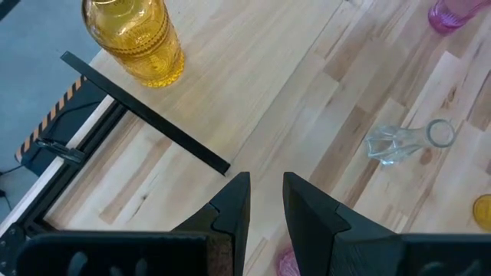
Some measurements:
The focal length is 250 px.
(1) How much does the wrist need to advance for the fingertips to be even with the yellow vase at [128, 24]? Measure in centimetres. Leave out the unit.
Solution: 10.8
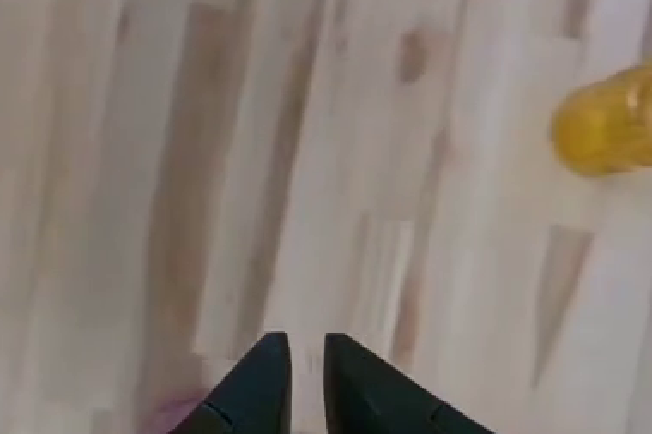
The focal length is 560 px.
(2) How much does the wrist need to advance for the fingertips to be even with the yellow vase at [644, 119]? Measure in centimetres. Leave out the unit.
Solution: 21.4
